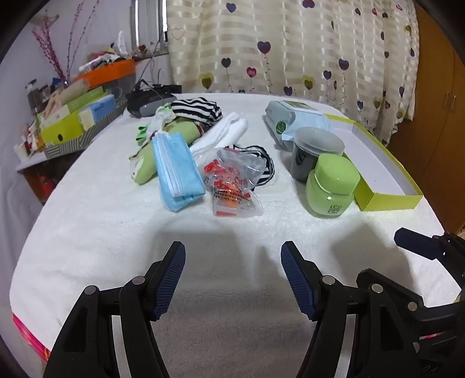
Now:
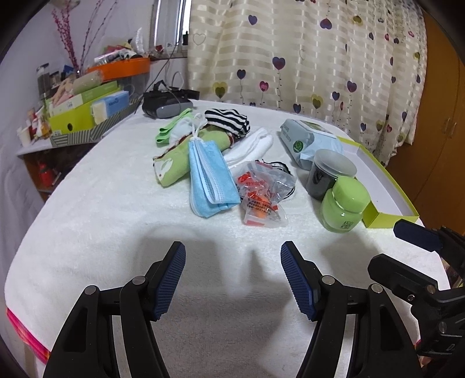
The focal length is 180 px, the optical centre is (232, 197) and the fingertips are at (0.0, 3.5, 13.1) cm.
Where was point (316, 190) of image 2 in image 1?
[301, 172]
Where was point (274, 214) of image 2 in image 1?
[246, 202]
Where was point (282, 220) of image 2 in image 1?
[257, 208]
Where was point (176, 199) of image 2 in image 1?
[151, 196]
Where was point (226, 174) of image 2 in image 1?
[190, 165]
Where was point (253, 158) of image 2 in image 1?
[224, 145]
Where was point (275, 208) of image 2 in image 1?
[247, 196]
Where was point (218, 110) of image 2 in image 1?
[185, 100]
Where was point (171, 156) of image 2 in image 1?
[144, 153]
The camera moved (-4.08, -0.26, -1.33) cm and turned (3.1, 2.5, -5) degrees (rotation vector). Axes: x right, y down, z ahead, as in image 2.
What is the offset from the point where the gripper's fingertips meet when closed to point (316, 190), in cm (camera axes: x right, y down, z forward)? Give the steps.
Same point in image 1: (301, 172)
Lens distortion: too large to triangulate
Depth ≈ 24.0 cm
Right of the camera ≈ 12.3 cm
Down from the camera ≈ -1.0 cm
From the fingertips = (right, down, depth) - fingertips = (12.3, -1.0, 24.0) - (0.0, 3.5, 13.1) = (12.3, -4.5, 10.9) cm
Between the fingers? no
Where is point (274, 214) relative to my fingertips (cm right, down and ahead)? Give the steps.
Same point in image 1: (246, 202)
Lens distortion: small
Without the rotation = (246, 202) rotated by (-3.1, -2.5, 5) degrees = (237, 213)
Disparity in x = 237 - 274 = -37 px
Pixels from centre = 237 - 232 = 5 px
Depth = (focal length · move right - pixels from centre · move ahead) / disparity = (180 · (-4.08) - 5 · (-1.33)) / (-37) = (-734.4 - (-6.65)) / (-37) = -727.75 / (-37) = 19.7 cm
Right of the camera = (x - centre x) · depth / focal length = (274 - 232) · 19.7 / 180 = 4.6 cm
Down from the camera = (y - centre y) · depth / focal length = (214 - 197) · 19.7 / 180 = 1.9 cm
From the fingertips = (right, down, depth) - fingertips = (4.6, 1.9, 19.7) - (0.0, 3.5, 13.1) = (4.6, -1.6, 6.6) cm
Between the fingers? no
